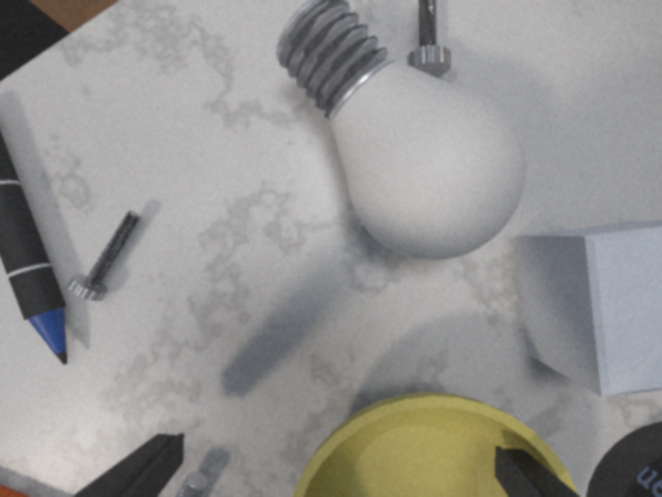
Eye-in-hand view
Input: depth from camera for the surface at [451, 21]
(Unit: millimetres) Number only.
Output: 142
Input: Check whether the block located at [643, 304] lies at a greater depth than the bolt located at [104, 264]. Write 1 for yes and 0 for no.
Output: 0
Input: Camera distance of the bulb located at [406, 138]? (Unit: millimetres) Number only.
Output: 98
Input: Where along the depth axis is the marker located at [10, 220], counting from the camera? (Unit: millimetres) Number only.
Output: 133
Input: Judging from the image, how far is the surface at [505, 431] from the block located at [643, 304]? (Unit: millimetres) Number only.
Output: 55
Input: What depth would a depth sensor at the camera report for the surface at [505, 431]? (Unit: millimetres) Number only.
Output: 126
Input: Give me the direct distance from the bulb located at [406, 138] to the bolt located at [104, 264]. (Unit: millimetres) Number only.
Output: 107
